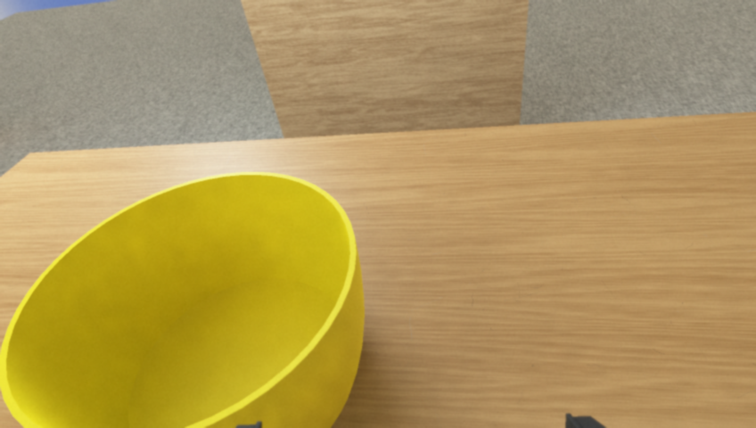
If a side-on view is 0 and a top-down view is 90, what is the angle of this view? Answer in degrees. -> 40
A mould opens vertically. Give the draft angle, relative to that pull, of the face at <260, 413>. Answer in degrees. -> 1
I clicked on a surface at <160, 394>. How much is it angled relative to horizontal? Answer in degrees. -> 0
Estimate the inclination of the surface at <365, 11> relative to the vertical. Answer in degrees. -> 0
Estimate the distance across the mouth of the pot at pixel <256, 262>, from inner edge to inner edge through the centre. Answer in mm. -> 142
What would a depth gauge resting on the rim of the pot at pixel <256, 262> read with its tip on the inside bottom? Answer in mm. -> 73
